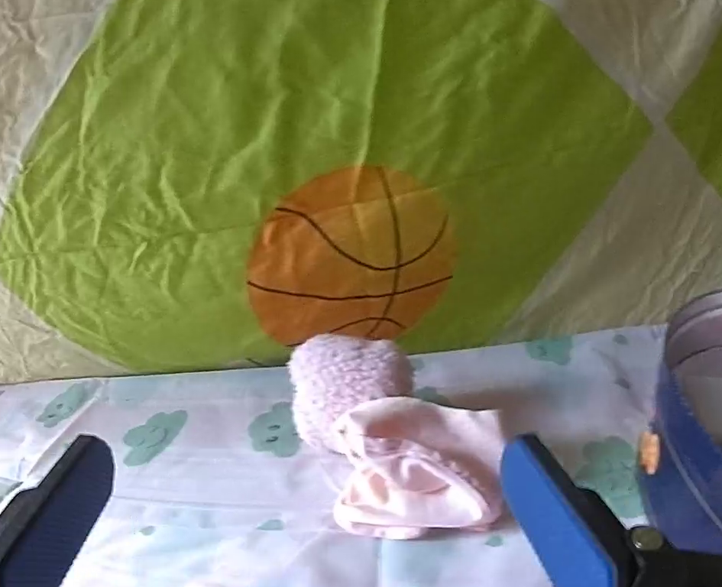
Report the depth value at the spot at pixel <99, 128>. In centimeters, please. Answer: 27.0
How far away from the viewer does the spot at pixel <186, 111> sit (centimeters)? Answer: 27.0
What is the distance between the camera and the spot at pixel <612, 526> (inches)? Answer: 2.9
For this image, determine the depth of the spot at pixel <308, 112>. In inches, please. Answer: 10.8
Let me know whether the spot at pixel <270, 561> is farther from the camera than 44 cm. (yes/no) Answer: no
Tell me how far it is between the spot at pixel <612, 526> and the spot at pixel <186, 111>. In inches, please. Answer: 11.9
